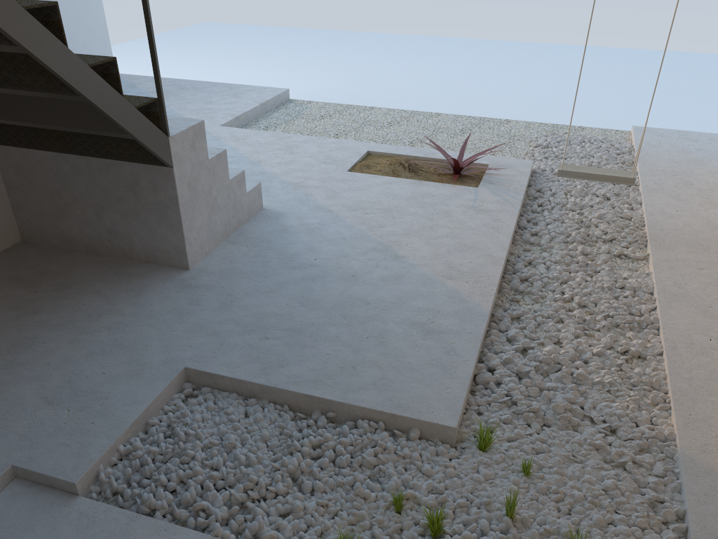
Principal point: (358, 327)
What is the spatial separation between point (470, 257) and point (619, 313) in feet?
2.83

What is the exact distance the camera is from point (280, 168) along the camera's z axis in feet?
15.8

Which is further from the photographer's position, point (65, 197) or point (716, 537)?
point (65, 197)

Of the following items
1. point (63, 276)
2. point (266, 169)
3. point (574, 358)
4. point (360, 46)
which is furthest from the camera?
point (360, 46)

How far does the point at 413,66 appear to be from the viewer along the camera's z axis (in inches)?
474

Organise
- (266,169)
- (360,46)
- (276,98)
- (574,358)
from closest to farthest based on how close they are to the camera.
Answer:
(574,358), (266,169), (276,98), (360,46)

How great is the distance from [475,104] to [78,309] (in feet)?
26.2

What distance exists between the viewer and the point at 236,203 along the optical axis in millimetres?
3800

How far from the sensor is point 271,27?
52.6 feet

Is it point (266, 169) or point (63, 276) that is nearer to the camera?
point (63, 276)

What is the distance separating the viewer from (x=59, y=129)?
2913mm

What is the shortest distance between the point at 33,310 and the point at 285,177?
218 cm

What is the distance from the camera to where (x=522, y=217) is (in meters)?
4.28

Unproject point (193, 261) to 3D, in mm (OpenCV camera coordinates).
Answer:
(-921, -371, 3452)

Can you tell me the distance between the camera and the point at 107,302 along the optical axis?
3.13 metres

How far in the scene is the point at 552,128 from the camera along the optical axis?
6.23m

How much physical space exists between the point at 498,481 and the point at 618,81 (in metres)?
11.0

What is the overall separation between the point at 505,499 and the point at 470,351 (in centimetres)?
81

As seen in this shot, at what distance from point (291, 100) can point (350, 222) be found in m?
3.69

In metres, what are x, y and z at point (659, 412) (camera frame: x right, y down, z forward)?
(1.26, 0.35, 2.59)

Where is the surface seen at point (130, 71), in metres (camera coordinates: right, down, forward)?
(-4.19, -4.71, 11.37)

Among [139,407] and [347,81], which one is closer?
[139,407]

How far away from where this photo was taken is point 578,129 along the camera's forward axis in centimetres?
622
